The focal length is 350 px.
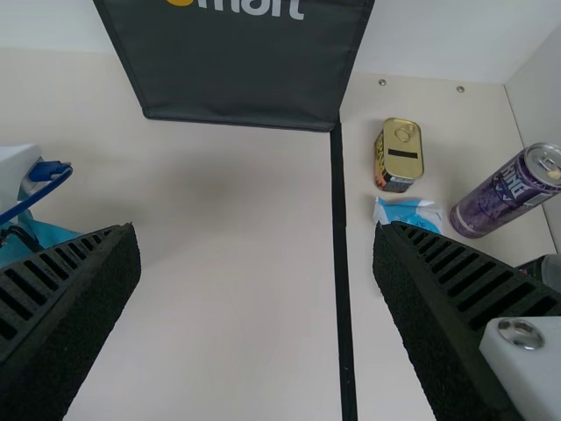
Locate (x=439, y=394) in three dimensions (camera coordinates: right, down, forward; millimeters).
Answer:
(33, 38, 71)

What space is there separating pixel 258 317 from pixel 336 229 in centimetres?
15.5

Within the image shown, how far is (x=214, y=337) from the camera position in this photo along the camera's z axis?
40.2cm

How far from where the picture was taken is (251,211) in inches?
18.59

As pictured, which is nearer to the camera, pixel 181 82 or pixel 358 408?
pixel 358 408

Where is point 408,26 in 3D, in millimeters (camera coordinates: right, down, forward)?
(195, -281, 523)

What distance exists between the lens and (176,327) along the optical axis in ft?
1.323

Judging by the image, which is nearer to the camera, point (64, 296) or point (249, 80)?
point (64, 296)

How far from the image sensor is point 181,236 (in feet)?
1.478

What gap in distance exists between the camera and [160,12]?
372mm

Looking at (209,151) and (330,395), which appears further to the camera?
(209,151)

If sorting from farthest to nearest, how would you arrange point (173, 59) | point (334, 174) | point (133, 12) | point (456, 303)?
point (334, 174) > point (173, 59) > point (133, 12) > point (456, 303)

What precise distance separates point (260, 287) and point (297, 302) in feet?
0.161

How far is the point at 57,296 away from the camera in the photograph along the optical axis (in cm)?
7.6

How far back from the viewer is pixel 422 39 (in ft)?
1.777

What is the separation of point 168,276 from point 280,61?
300 millimetres

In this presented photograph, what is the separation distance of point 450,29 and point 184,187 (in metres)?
0.468

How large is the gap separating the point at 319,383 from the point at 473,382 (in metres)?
0.371

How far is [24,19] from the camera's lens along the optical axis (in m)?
0.525

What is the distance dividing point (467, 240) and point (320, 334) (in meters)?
0.247

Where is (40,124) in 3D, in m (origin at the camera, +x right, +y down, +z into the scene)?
(-0.359, -0.128, 0.508)

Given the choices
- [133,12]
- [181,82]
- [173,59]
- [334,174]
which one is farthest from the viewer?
[334,174]

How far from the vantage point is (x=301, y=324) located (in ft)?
1.363
